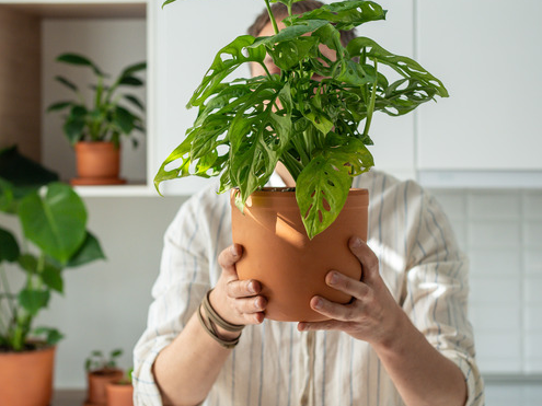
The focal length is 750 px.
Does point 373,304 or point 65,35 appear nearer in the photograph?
point 373,304

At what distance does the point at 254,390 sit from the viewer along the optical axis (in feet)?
3.83

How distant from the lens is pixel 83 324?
2192 mm

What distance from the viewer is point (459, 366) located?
100 centimetres

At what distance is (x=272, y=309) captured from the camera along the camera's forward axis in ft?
2.24

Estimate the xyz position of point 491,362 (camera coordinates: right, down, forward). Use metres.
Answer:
(0.62, 0.45, 2.10)

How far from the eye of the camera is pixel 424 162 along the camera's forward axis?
1739mm

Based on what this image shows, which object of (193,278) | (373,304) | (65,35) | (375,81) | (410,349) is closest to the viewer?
(375,81)

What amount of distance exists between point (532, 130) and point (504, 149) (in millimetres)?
79

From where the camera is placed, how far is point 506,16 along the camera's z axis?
5.65 feet

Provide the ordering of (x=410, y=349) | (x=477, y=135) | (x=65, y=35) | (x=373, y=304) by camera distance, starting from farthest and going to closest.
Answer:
1. (x=65, y=35)
2. (x=477, y=135)
3. (x=410, y=349)
4. (x=373, y=304)

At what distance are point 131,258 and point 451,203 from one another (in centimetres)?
93

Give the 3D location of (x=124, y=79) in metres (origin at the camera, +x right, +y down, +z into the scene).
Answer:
(-0.36, -0.30, 1.83)

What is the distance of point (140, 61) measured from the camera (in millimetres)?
2130

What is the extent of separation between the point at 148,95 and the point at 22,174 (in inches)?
14.0

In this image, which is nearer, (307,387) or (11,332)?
(307,387)

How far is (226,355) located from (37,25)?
147cm

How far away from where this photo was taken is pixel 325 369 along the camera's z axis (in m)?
1.16

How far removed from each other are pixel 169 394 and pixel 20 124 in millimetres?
1174

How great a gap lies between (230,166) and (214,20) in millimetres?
1207

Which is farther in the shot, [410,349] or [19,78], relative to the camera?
[19,78]

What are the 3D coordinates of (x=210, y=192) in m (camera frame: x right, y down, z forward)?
(-0.10, -0.02, 1.22)

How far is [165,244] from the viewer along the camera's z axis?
3.93 feet
